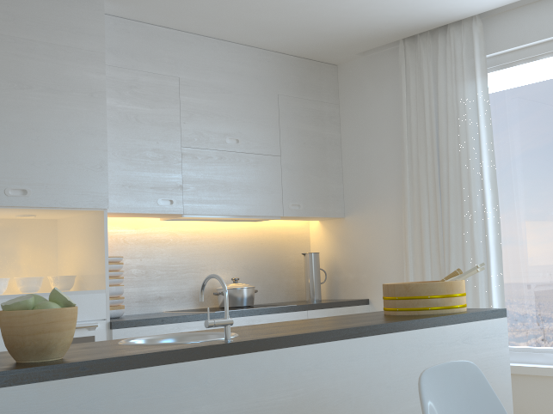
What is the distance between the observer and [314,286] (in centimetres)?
554

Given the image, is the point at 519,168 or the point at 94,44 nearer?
the point at 94,44

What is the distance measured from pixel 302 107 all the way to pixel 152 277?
1.58m

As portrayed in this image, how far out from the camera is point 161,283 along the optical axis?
501 cm

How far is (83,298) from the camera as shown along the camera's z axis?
159 inches

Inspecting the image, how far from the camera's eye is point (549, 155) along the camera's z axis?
444cm

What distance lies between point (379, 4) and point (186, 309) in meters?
2.32

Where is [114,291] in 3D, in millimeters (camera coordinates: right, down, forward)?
(-925, 487, 4474)

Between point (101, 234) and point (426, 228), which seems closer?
point (101, 234)

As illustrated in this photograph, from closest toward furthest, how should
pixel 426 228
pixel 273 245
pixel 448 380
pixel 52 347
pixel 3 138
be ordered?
pixel 448 380
pixel 52 347
pixel 3 138
pixel 426 228
pixel 273 245

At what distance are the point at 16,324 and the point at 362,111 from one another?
380 cm

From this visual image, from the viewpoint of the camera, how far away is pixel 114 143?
175 inches

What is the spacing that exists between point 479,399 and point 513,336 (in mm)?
2771

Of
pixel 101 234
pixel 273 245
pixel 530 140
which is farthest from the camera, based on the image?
pixel 273 245

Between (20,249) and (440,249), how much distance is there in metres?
2.52

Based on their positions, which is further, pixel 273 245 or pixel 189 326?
pixel 273 245

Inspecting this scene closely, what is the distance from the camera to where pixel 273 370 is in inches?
97.2

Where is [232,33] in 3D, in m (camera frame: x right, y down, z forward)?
(-0.28, -1.11, 4.89)

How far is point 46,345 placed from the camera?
6.85 ft

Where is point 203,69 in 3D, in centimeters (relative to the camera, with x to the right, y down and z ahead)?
(-46, -88, 490)

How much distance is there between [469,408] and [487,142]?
2.93 meters

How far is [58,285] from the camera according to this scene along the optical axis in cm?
424

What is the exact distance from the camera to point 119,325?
4137 mm
